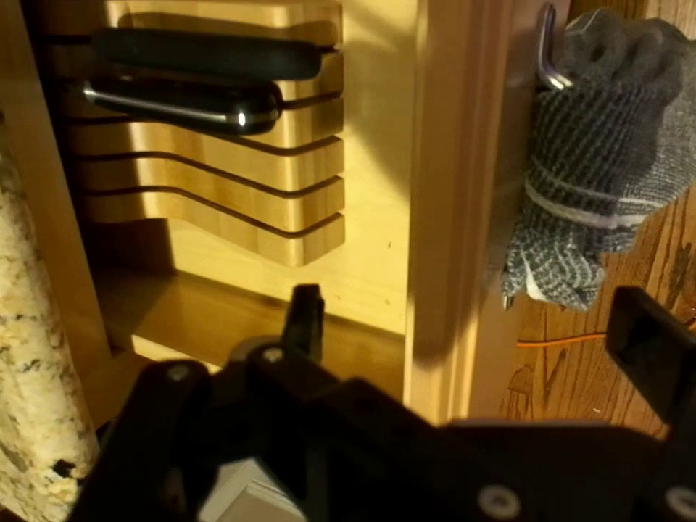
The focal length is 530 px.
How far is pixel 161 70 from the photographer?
0.27 metres

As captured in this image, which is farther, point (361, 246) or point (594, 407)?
point (594, 407)

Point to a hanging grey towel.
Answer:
(597, 159)

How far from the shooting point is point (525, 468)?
85 millimetres

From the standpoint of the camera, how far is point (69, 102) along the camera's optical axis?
1.050ft

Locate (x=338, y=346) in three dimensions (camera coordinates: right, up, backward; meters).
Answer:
(-0.006, -0.052, -0.323)

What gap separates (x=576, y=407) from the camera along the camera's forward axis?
3.820 feet

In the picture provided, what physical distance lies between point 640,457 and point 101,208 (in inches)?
13.46

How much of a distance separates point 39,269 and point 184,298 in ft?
0.45

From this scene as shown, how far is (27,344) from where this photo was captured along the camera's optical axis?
25.8cm

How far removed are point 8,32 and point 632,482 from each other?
0.997ft

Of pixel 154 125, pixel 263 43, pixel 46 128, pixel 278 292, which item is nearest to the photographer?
pixel 263 43

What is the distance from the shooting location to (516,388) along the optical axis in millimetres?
1223

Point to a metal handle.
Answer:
[544,51]

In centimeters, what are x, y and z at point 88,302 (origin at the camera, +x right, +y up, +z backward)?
(-15.9, -2.6, -33.4)

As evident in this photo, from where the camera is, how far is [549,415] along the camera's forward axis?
1.21 m

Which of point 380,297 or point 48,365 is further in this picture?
point 380,297

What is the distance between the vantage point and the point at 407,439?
0.273 feet

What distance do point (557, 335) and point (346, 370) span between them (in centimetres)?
93.9

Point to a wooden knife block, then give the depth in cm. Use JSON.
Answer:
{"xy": [307, 211], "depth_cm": 28.9}
